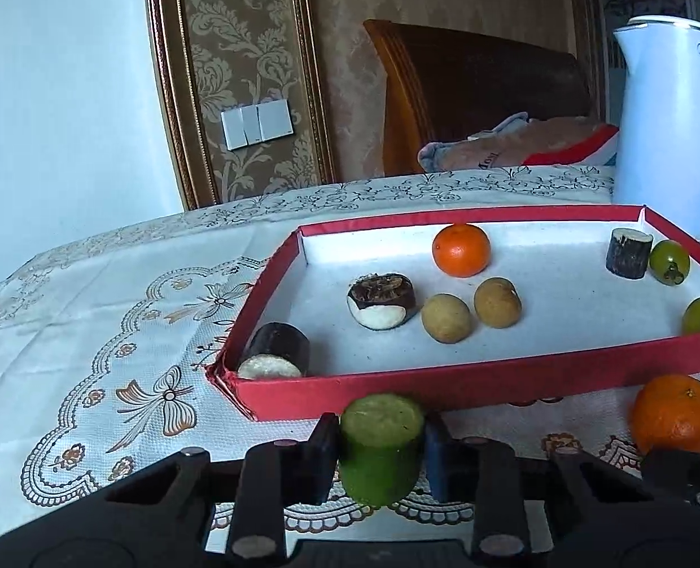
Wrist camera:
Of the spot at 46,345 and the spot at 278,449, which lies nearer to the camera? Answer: the spot at 278,449
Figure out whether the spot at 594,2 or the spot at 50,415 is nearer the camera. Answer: the spot at 50,415
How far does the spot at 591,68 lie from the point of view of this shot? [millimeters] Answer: approximately 2444 millimeters
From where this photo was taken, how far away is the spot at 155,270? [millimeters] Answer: approximately 422 millimeters
